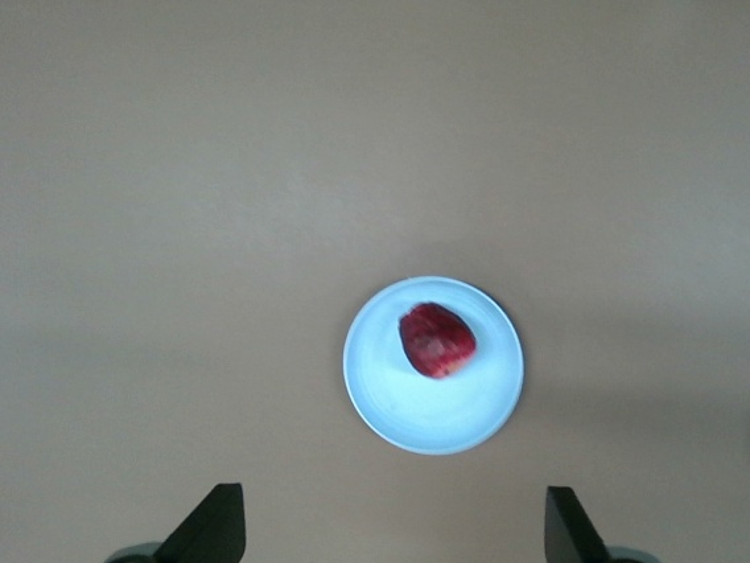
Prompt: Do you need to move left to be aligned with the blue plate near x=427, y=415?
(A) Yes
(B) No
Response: B

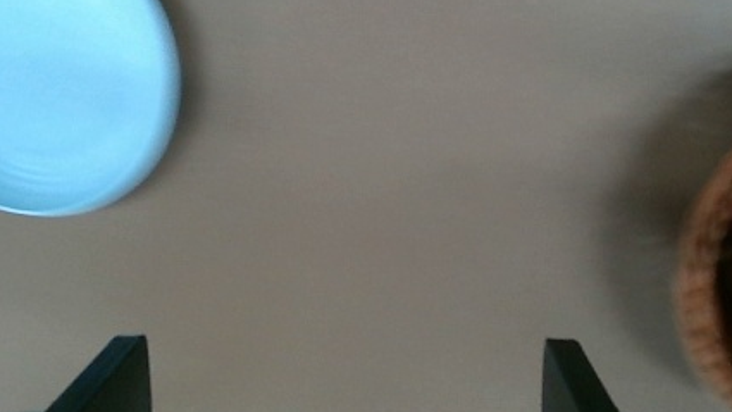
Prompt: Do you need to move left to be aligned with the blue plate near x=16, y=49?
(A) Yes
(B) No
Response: A

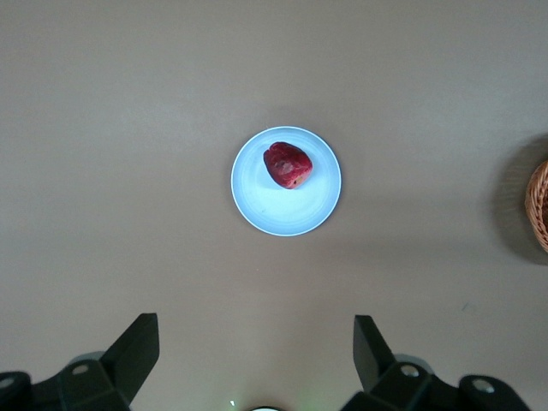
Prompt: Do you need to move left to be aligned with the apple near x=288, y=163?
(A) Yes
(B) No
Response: B

